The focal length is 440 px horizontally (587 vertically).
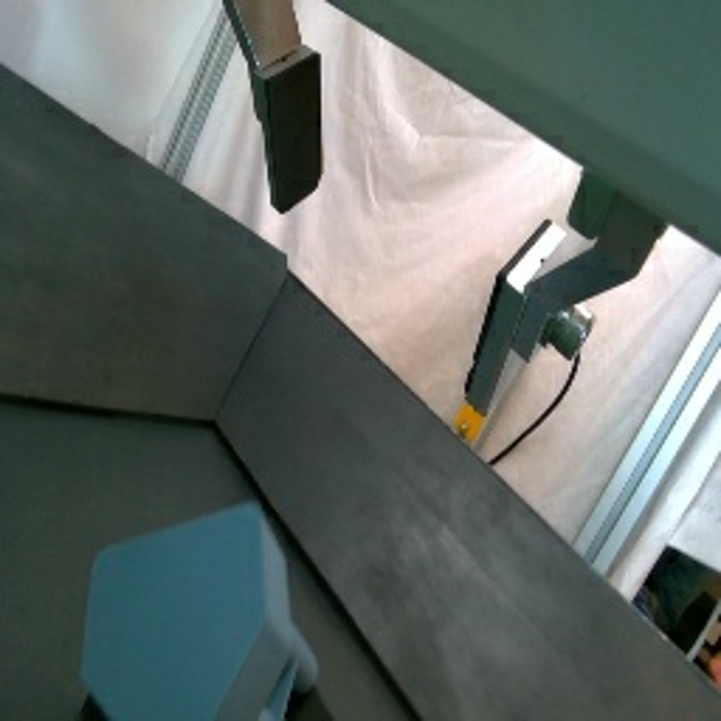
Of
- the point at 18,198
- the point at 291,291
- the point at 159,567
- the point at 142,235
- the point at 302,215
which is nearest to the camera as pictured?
the point at 159,567

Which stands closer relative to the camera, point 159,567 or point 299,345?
point 159,567

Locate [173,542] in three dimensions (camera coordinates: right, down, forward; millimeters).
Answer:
(-65, 49, 161)

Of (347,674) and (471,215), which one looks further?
(471,215)

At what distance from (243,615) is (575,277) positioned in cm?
12.5

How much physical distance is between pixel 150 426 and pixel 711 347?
1.945 ft

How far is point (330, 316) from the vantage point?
1.977 feet

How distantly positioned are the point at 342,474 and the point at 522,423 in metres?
0.253

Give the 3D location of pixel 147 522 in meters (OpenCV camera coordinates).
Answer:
(-0.161, 0.094, 0.345)

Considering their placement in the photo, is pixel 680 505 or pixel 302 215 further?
pixel 302 215

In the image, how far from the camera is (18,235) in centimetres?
35.5

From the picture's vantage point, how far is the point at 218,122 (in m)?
0.953

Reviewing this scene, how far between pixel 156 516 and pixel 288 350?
0.252 metres

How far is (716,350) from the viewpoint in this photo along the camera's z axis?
18.30 inches

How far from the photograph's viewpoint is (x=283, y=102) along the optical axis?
138mm

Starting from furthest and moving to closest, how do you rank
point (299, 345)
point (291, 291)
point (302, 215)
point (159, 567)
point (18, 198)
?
point (302, 215) > point (291, 291) > point (299, 345) > point (18, 198) > point (159, 567)

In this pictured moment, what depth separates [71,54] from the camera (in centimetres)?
83.1

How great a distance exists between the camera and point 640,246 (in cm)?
8.4

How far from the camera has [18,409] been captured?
0.346 metres

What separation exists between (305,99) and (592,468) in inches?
20.15

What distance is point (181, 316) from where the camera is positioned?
0.485m

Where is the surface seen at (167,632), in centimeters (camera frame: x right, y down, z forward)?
(-6.2, 6.7, 14.6)

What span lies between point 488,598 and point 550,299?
1.208 ft
